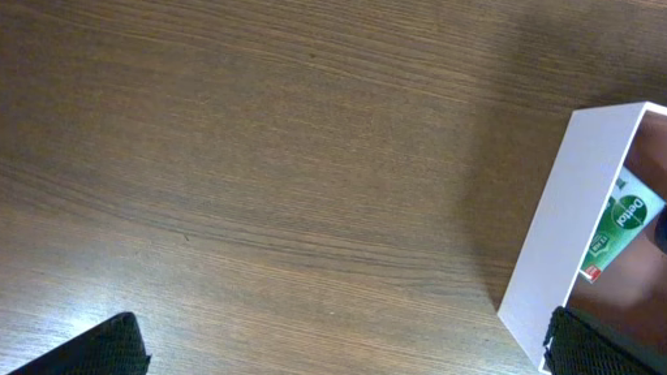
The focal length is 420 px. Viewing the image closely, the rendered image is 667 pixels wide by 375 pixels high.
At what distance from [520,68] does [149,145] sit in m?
0.329

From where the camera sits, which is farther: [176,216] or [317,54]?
[176,216]

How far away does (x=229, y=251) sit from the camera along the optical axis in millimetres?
388

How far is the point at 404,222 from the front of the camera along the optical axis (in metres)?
0.371

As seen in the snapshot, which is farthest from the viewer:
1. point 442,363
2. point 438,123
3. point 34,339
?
point 34,339

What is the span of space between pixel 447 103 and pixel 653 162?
181mm

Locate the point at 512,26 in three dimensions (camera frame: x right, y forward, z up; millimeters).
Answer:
(150, 344, 134)

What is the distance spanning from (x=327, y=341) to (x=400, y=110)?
0.219 meters

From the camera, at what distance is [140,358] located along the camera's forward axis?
97 mm

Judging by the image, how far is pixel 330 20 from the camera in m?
0.357

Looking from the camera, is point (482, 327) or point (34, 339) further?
point (34, 339)

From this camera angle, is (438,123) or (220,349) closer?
(438,123)

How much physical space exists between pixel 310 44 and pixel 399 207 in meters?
0.160

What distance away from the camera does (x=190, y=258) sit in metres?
0.392

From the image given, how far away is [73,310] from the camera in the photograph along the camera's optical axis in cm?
40.8

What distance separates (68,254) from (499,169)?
400 millimetres

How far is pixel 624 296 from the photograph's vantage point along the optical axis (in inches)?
14.13

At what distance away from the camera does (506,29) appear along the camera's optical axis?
0.345 m

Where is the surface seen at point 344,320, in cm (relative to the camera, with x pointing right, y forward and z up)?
(1.0, 38.6, -12.2)

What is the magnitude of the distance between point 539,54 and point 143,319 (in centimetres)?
42.6

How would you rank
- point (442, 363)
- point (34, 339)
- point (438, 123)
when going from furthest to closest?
point (34, 339)
point (442, 363)
point (438, 123)

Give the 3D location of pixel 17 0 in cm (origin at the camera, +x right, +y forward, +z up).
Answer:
(-27.7, 38.0, 16.5)

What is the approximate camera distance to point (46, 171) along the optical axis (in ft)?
1.297
